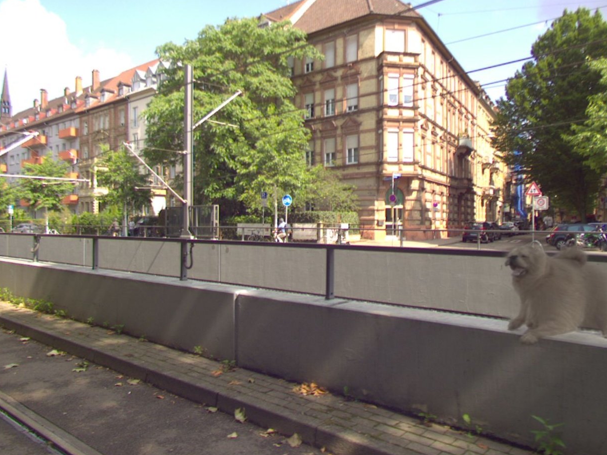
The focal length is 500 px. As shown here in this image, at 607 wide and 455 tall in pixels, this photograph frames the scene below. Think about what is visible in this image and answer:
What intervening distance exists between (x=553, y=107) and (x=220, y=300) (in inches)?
1305

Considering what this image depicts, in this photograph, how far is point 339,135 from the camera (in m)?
37.4

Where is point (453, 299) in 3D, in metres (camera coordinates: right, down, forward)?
(3.46, 1.61, 11.52)

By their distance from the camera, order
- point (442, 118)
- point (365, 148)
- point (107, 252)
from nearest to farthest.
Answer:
point (107, 252), point (365, 148), point (442, 118)

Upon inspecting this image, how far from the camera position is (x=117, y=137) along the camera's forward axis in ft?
194

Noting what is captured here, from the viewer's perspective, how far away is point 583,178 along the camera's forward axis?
41324 millimetres

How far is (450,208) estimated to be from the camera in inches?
1796

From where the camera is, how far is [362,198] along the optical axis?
3600 centimetres

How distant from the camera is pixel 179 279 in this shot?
18712mm

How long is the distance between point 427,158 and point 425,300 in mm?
28069

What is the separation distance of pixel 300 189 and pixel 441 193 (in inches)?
739

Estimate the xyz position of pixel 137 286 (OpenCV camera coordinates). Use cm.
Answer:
(-673, 232, 2048)

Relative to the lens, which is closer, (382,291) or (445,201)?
(382,291)

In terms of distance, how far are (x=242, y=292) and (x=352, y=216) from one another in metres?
19.4

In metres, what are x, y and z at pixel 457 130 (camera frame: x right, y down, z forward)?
(14.84, -9.09, 47.76)

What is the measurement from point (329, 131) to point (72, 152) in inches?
1743

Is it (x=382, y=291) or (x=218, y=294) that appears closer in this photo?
(x=382, y=291)

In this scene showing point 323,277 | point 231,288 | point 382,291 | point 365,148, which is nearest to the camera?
point 382,291

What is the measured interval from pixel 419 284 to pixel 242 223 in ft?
82.9

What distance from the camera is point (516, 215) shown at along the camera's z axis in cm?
7470

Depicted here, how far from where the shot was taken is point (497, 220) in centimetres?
7148

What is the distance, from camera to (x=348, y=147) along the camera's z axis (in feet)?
122

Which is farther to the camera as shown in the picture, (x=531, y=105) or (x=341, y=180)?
(x=531, y=105)
